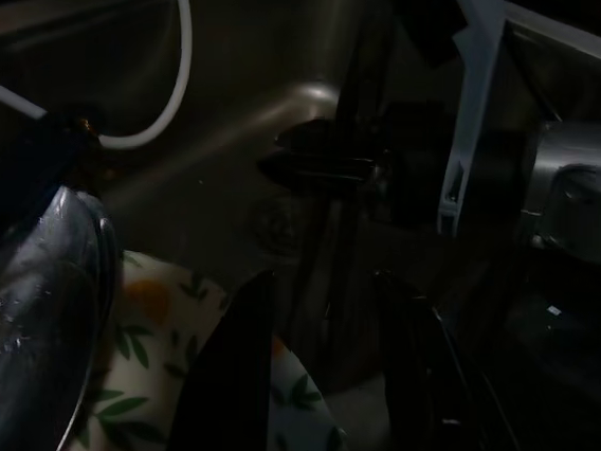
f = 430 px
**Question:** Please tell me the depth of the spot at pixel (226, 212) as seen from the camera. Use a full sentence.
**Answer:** In this image, the depth of the spot at pixel (226, 212) is roughly 19.1 in.

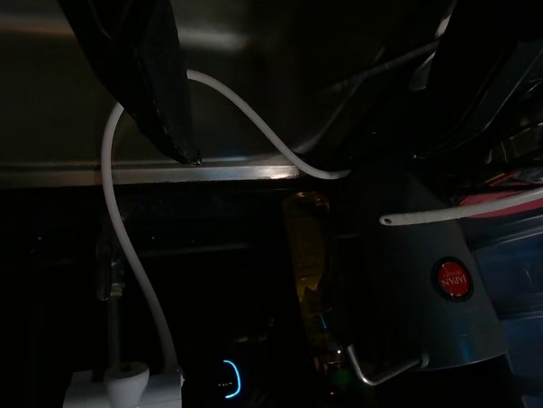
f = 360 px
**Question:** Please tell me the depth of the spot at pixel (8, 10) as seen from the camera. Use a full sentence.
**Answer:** In this image, the depth of the spot at pixel (8, 10) is roughly 16.0 in.

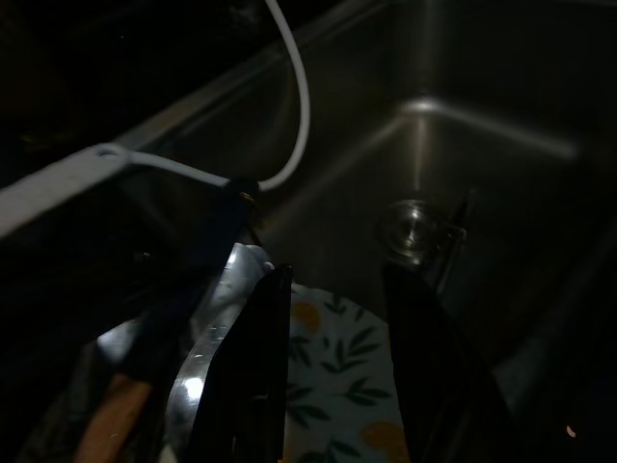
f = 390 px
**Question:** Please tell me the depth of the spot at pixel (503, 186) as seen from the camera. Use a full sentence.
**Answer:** In this image, the depth of the spot at pixel (503, 186) is roughly 20.8 in.

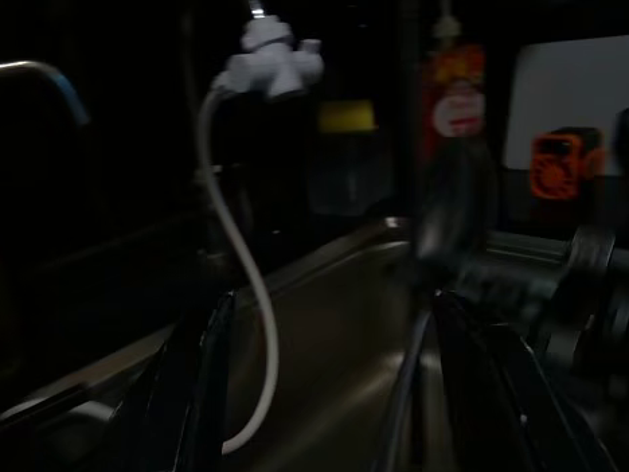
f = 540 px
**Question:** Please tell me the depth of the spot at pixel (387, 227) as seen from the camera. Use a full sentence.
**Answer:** In this image, the depth of the spot at pixel (387, 227) is roughly 29.4 in.

